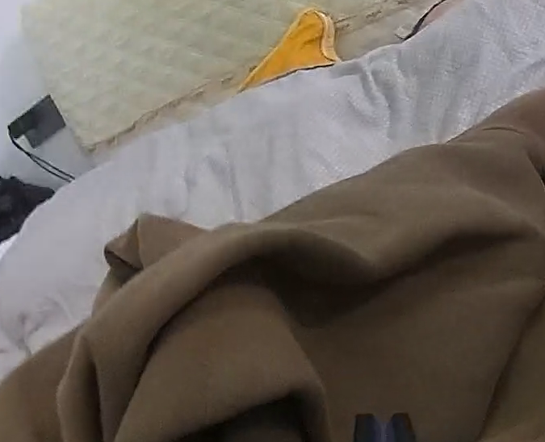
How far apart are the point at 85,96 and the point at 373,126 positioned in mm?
727

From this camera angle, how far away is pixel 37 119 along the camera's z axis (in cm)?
134.5

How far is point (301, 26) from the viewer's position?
975mm

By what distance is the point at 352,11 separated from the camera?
98.4 cm

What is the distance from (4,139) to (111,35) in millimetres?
486

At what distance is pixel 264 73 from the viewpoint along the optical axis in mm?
977

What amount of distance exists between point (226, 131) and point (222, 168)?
7.8cm

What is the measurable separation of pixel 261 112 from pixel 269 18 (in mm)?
306

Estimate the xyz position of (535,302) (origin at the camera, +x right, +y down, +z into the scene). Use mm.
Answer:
(121, 37, 256)

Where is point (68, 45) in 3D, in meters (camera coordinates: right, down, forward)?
(-0.432, -0.367, 1.167)

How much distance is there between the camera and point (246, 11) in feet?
3.388

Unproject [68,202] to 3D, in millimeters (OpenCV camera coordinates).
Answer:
(-349, -38, 984)

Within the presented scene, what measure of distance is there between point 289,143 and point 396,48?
0.185 m

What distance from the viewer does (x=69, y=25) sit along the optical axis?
114.7 cm

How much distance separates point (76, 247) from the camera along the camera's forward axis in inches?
33.85

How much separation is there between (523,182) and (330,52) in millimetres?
712

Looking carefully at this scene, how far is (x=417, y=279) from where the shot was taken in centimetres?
24.4

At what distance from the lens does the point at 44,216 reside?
102.6cm
